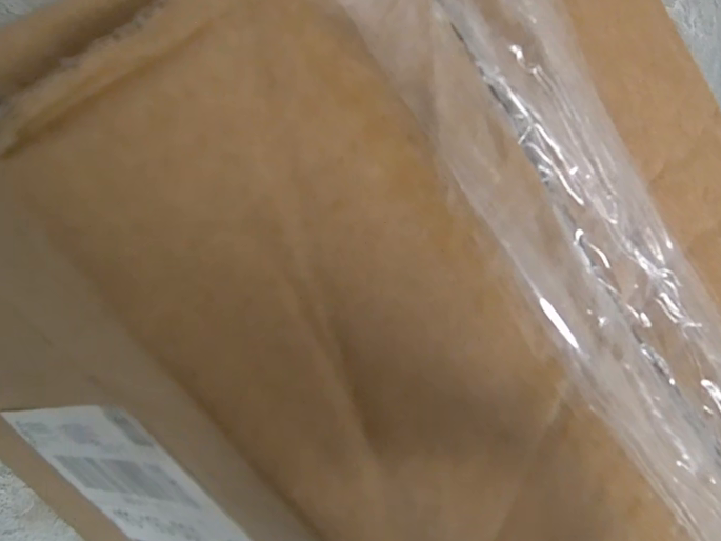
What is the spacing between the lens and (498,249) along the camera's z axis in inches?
4.16

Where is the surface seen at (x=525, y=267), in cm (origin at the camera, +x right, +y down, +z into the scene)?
(2.6, 0.0, 10.8)

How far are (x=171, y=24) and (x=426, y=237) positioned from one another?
0.136ft

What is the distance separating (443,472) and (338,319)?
2.4cm

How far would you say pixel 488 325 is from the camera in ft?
0.336

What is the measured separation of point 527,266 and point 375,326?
0.098 ft

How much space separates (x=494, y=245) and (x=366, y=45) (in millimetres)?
33

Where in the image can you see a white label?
[185, 523]

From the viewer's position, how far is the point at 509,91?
0.114 m

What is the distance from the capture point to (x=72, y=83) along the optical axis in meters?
0.080

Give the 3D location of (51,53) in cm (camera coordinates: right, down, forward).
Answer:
(-3.3, -2.3, 8.2)

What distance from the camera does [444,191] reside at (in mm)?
102

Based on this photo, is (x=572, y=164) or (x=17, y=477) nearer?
(x=572, y=164)

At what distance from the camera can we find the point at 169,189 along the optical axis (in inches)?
3.28

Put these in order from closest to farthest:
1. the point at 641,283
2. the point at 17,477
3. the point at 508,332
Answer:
1. the point at 508,332
2. the point at 641,283
3. the point at 17,477

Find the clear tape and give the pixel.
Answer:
(566,174)

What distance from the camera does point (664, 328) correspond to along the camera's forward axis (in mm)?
126

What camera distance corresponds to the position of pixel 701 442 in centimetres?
12.6
